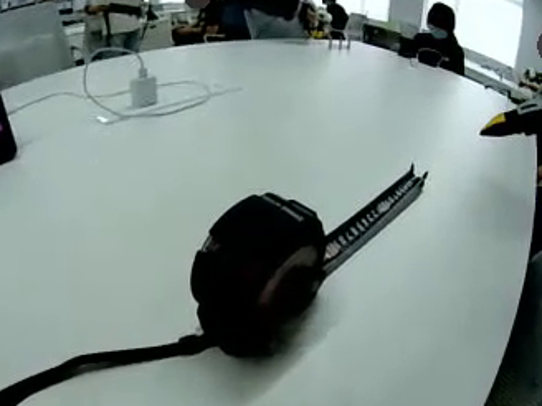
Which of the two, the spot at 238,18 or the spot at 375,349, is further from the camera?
The spot at 238,18, it's more distant.

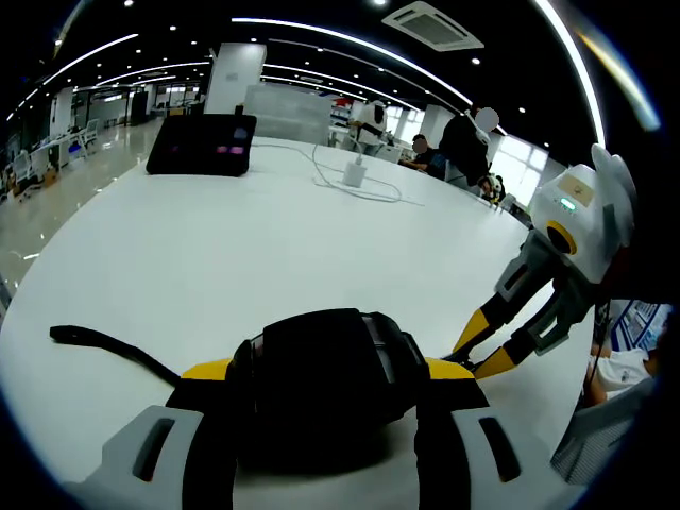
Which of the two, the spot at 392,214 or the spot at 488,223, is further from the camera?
The spot at 488,223, it's more distant.

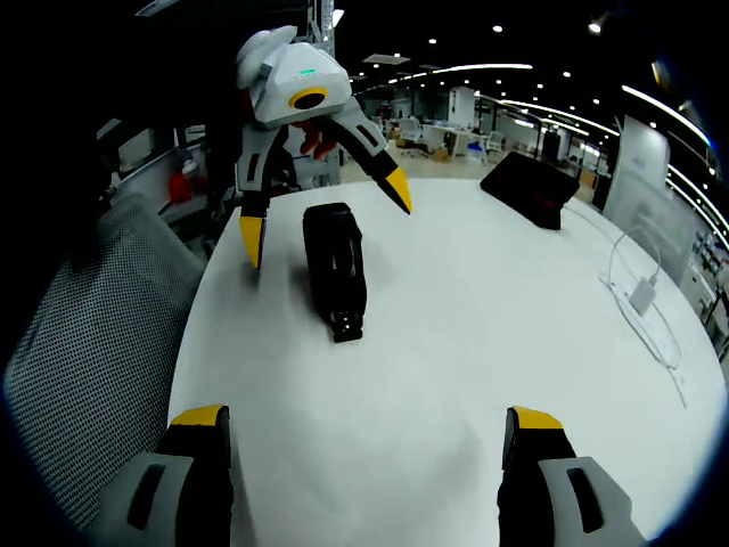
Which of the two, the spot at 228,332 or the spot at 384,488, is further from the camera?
The spot at 228,332, it's more distant.

